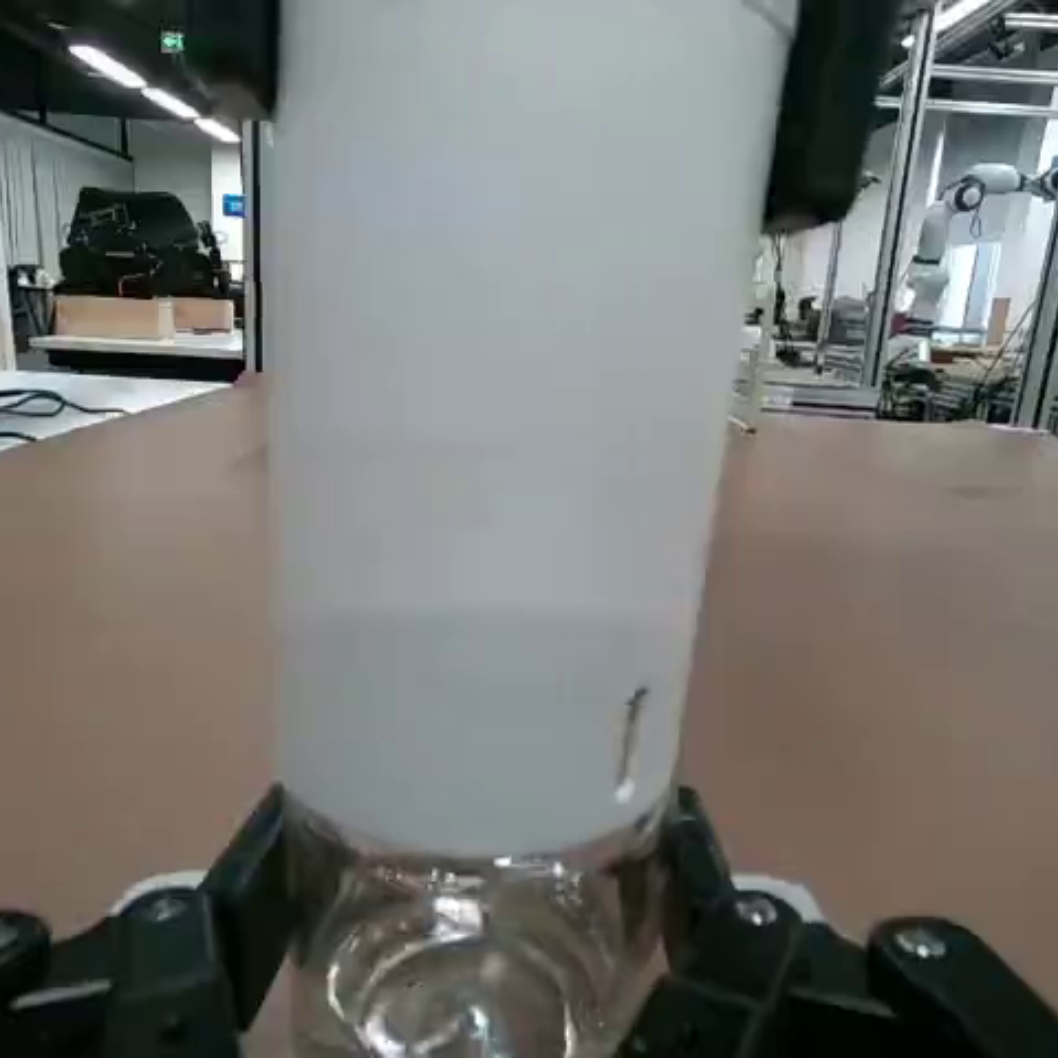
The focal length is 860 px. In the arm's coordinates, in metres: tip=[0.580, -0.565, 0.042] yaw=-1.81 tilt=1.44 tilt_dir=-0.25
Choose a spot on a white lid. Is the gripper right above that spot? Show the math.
White lid: at (497, 397)
Where the gripper would land: (478, 1034)
Offset right in the image ≈ 0.001 m
Offset up in the image ≈ -0.036 m, after correcting for the viewing angle (in raw pixels, the point is above the landing spot)
Image right, in the arm's axes = (cos(yaw), sin(yaw)) = (cos(-1.81), sin(-1.81)) = (-0.237, -0.972)
Image up, in the arm's axes = (-sin(yaw), cos(yaw)) = (0.972, -0.237)
Move = offset right × image right + offset up × image up = 0.001 × (-0.237, -0.972) + (-0.036) × (0.972, -0.237) = (-0.035, 0.008) m
Goal = tip + move = (0.580, -0.565) + (-0.035, 0.008) = (0.545, -0.557) m
Length of the move = √((-0.035)² + 0.008²) = 0.036 m
Lined up (within 0.02 m)? 0.036 ≥ 0.02, so no
